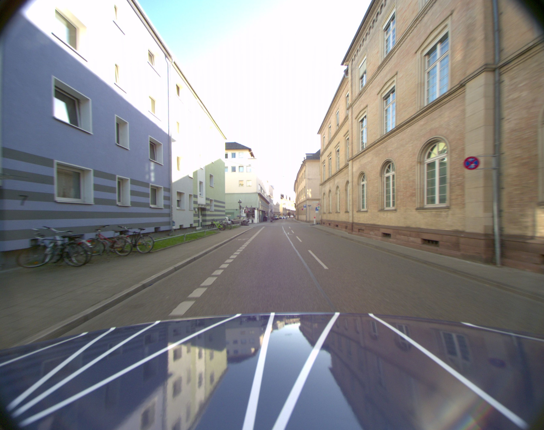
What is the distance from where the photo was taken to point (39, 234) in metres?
5.88

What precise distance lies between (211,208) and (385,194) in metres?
17.3

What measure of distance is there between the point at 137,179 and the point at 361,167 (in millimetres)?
13868

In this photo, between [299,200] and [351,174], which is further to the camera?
[299,200]

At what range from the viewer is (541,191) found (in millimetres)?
4830

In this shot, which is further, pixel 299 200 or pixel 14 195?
pixel 299 200

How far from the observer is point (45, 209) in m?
6.03

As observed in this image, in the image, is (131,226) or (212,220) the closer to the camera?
(131,226)

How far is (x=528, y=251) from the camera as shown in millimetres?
5017

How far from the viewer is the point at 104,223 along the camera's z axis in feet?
26.6

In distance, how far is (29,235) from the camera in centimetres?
529

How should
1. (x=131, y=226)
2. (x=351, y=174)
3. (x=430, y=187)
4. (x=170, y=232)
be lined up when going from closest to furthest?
(x=430, y=187) < (x=131, y=226) < (x=170, y=232) < (x=351, y=174)

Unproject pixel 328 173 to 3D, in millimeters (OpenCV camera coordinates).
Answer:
(6884, -5503, 23927)

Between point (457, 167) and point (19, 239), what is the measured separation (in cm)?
1380

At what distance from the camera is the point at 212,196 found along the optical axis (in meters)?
21.1

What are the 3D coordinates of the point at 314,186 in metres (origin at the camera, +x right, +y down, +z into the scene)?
(8.65, -6.40, 39.76)

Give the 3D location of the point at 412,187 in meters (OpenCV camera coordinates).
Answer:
(6.39, -1.36, 8.72)

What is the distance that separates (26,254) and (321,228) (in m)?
22.1

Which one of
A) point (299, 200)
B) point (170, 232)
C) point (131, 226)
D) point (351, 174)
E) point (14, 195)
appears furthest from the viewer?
point (299, 200)

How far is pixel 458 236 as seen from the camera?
6666mm

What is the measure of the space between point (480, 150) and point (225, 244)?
1154 cm

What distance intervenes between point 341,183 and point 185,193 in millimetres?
14169

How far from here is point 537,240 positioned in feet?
16.1
